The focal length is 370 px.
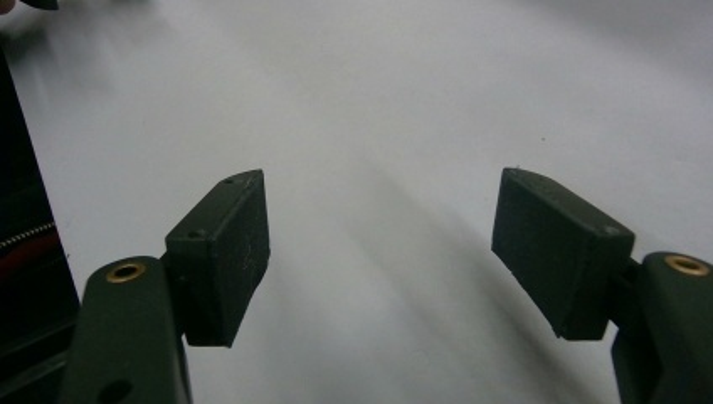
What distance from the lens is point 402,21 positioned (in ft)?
0.59

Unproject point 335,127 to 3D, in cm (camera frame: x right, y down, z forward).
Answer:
(-0.9, -3.4, 16.1)

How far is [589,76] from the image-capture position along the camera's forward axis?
0.13 m

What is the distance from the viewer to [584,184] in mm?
116

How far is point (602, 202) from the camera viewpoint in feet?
0.37

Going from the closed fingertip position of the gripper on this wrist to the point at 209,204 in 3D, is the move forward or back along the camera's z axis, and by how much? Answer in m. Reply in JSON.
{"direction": "back", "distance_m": 0.029}

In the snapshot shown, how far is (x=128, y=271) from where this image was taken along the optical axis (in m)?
0.07

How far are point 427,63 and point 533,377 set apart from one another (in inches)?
5.00

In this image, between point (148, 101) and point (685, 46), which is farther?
point (148, 101)

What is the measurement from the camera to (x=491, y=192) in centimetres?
12.5

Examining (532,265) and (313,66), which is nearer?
(532,265)

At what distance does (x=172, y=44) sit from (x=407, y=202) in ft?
0.67

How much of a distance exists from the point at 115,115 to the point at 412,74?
18.5cm

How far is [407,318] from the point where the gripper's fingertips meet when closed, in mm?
29

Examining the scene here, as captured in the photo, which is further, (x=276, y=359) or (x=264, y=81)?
(x=264, y=81)

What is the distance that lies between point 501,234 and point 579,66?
0.08 m

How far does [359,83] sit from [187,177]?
0.309 ft

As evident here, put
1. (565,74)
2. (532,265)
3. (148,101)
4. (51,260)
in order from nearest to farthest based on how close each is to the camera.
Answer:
(532,265)
(565,74)
(51,260)
(148,101)

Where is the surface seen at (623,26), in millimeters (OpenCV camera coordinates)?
(104, -68, 140)

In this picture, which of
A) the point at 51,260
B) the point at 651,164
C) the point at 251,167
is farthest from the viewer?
the point at 51,260

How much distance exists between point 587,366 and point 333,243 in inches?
3.33

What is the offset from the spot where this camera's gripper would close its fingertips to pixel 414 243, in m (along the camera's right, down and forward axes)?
(0.011, 0.006, 0.013)

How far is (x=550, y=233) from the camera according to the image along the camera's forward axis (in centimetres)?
8.0

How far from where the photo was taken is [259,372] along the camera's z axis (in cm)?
12.2

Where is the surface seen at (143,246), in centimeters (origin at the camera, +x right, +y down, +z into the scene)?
(-9.6, 2.0, 16.6)

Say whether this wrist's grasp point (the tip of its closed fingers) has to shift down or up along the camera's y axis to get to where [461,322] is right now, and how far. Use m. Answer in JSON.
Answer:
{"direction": "down", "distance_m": 0.028}

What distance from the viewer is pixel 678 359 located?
0.172ft
